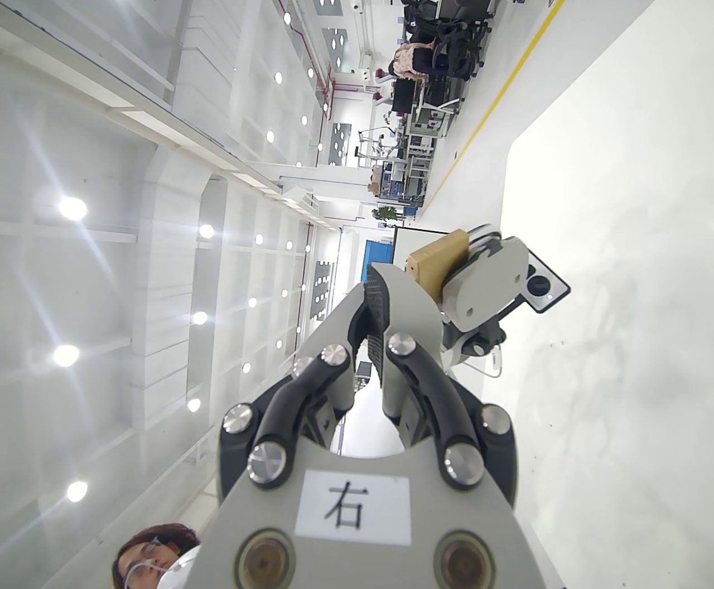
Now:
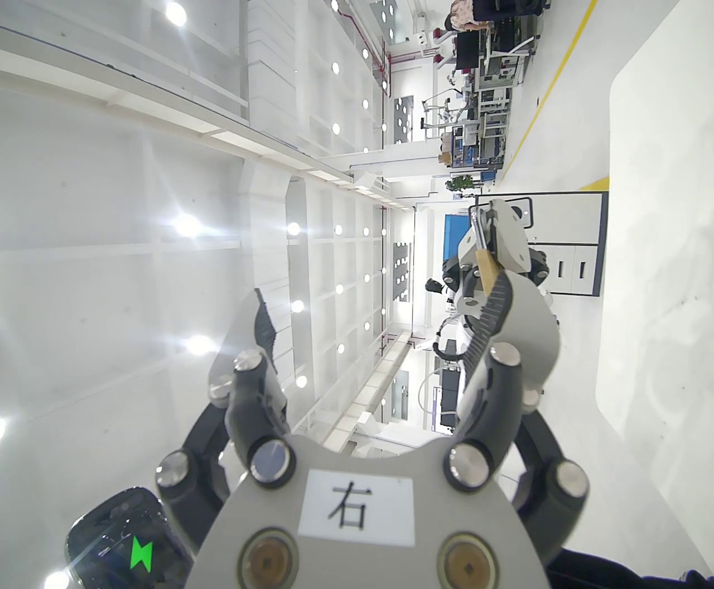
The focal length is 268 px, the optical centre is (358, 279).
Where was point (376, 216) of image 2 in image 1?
[301, 231]
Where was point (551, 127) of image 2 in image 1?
[462, 179]
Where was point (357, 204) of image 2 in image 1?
[283, 217]
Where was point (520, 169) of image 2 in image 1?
[436, 210]
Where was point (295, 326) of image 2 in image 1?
[193, 340]
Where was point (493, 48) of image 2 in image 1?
[425, 100]
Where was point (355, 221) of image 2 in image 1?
[278, 233]
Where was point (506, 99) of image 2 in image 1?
[431, 147]
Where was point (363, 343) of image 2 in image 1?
[273, 362]
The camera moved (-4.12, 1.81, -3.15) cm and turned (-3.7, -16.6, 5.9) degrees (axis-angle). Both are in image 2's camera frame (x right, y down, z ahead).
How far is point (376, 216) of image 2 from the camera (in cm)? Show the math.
Match in image 1: (301, 231)
Lens distortion: small
With the camera's turn undone = (301, 231) rotated by (3.7, 16.6, -5.9) degrees = (374, 216)
Shift in x = 374 − 376 = -2 px, too small to triangulate
Depth ≈ 646.0 cm
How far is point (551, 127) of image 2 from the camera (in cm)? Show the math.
Match in image 1: (462, 179)
Lens distortion: small
With the camera's turn undone = (462, 179) rotated by (3.7, 16.6, -5.9) degrees = (556, 122)
Shift in x = 556 − 551 = 5 px, too small to triangulate
Depth ≈ 274.4 cm
